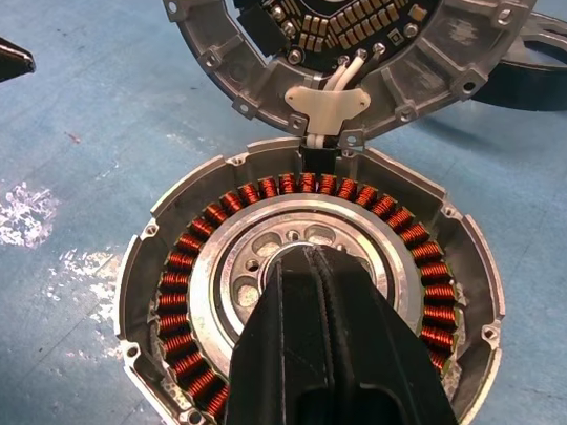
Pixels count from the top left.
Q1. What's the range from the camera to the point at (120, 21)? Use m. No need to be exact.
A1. ~0.23m

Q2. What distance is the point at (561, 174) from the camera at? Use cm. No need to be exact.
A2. ~16cm

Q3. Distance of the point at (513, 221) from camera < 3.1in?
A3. no

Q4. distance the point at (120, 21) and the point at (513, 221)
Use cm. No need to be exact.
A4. ~23cm

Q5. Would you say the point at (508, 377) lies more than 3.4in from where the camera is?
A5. yes

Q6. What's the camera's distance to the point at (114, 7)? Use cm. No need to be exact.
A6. ~24cm

